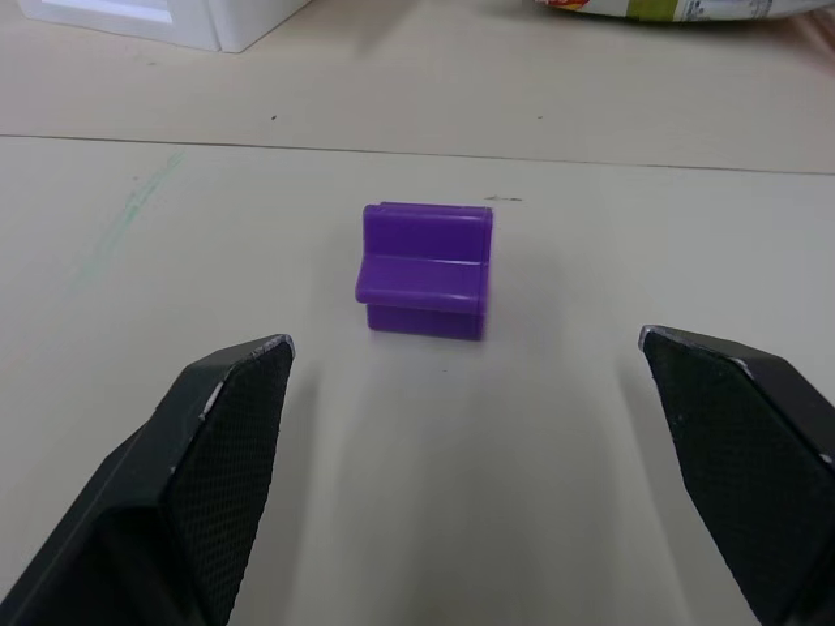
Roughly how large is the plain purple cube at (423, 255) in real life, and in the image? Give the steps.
Actual size: about 3.2 cm
Edges: (419, 333), (427, 206)
Size in the image = sqrt((427 - 419)^2 + (333 - 206)^2) = 127 px
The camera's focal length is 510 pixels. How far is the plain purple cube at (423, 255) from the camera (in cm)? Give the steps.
Distance from the camera = focal length * actual size / size in the image = 510 * 3.2 / 127 = 12.9 cm
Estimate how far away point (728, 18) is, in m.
0.244
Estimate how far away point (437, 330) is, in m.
0.129
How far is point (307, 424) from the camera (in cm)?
11.5
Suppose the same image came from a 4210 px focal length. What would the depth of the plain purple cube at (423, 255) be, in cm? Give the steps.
Distance from the camera = focal length * actual size / size in the image = 4210 * 3.2 / 127 = 106.1 cm
